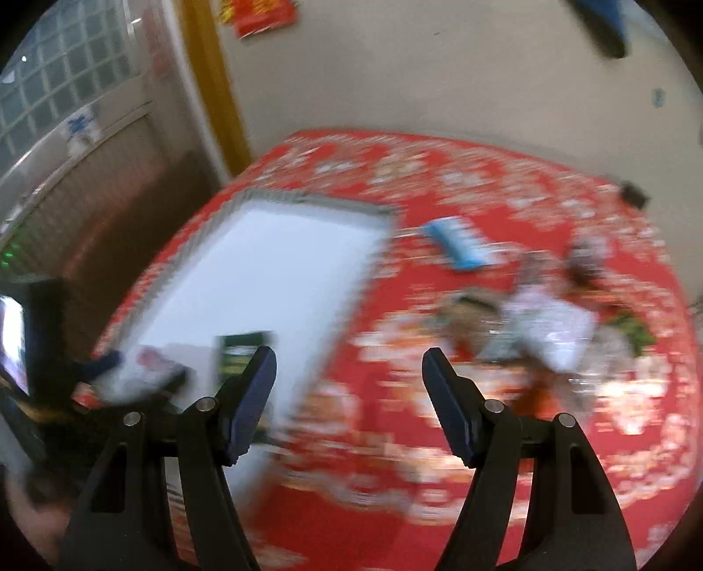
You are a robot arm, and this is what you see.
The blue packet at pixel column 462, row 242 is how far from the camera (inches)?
9 inches

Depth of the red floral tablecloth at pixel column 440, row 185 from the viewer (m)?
0.34 metres

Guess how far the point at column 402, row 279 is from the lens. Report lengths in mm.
249 millimetres

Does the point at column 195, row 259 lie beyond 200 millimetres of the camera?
yes

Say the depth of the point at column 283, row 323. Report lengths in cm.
23 centimetres

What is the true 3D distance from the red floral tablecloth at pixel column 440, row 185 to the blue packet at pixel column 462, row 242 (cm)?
14 centimetres

